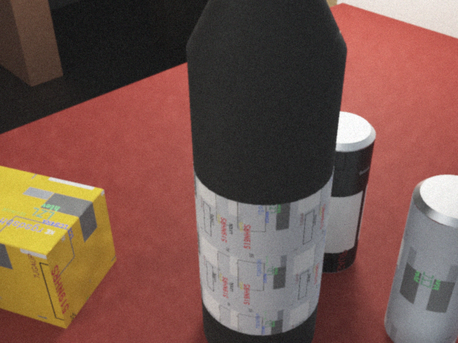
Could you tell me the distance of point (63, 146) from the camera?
65.7cm

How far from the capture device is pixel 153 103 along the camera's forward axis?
73.6cm

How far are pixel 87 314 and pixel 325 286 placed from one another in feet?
0.65

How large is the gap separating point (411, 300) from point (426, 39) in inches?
23.97

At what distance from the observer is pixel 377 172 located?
60.8 centimetres

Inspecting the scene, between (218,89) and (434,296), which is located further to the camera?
(434,296)

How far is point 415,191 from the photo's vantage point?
368 mm

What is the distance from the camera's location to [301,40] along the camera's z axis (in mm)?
277

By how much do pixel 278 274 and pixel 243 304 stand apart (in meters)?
0.04

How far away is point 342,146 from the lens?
0.41 m

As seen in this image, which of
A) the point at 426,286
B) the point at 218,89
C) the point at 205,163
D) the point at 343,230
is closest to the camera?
the point at 218,89

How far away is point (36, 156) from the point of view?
64.1cm

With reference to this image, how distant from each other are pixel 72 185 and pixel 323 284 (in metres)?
0.22

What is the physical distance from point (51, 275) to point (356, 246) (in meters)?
0.25

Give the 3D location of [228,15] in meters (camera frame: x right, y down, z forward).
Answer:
(0.000, -0.077, 0.279)

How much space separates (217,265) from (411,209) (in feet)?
0.43

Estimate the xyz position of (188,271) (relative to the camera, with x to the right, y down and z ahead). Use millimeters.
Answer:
(-35, 87, 493)

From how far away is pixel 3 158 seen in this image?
2.097 feet

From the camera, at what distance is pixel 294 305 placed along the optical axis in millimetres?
379

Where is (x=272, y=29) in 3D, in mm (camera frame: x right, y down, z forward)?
(21, -68, 273)

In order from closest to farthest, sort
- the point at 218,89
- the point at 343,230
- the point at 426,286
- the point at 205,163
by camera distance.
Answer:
the point at 218,89, the point at 205,163, the point at 426,286, the point at 343,230

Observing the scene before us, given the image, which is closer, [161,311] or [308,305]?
[308,305]
